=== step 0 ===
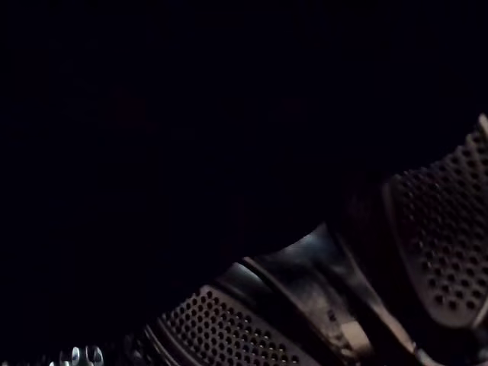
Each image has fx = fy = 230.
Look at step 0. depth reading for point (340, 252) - 0.198 metres.
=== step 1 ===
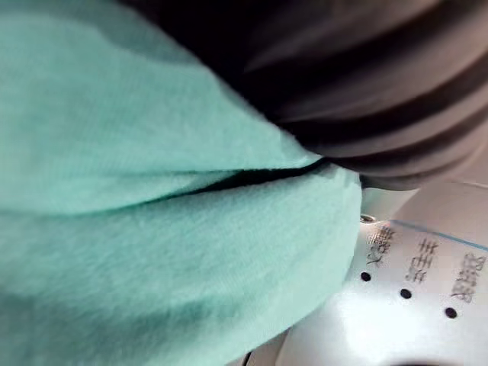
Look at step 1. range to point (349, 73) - 0.051 metres.
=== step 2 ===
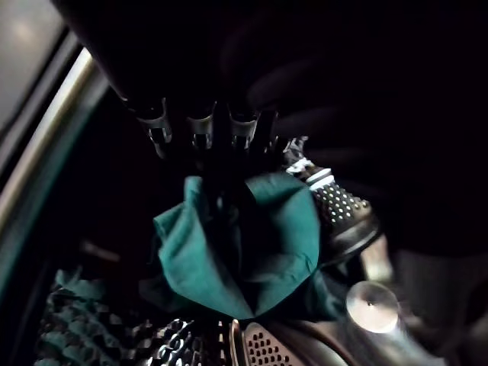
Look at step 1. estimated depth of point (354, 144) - 0.065 metres.
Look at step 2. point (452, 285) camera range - 0.089 metres.
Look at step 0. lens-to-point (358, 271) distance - 0.189 metres.
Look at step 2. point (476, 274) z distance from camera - 0.083 metres.
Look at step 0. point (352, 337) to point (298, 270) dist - 0.060 metres.
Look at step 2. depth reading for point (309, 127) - 0.058 metres.
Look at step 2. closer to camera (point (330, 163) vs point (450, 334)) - Point (330, 163).
